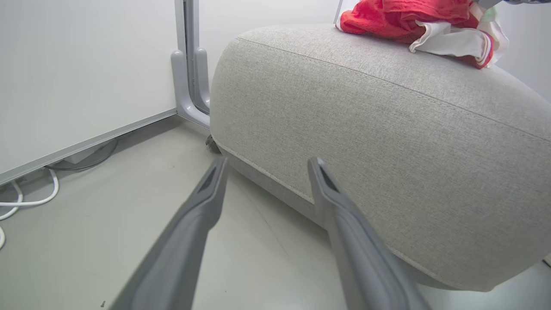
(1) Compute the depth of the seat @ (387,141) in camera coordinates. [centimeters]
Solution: Around 25.1 cm
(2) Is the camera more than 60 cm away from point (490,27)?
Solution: Nope
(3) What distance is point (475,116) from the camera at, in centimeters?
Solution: Around 21.4 cm
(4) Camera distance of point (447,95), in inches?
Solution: Around 9.0 in
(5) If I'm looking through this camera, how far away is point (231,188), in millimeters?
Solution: Around 513 mm
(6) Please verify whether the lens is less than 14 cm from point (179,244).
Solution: Yep
